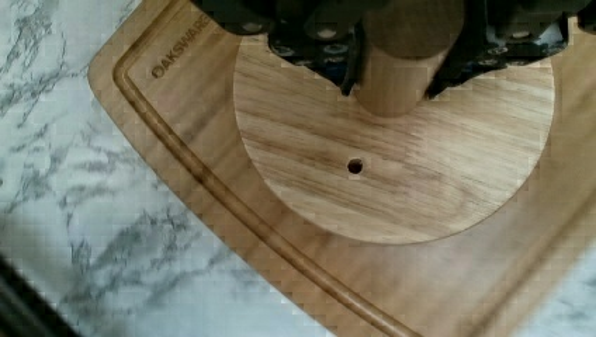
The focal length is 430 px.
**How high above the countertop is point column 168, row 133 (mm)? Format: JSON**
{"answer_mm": 18}

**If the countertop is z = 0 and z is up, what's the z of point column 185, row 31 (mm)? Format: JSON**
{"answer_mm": 18}

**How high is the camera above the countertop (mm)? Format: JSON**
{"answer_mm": 265}

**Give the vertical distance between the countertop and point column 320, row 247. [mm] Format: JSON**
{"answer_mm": 16}

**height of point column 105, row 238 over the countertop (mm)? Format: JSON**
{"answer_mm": 0}

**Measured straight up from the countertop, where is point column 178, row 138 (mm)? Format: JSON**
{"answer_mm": 18}

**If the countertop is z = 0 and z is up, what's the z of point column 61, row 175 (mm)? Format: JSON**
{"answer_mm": 0}

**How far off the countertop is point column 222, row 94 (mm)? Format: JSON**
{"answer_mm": 18}

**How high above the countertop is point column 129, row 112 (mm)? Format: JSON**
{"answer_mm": 18}

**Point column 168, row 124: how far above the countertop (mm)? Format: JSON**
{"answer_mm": 18}

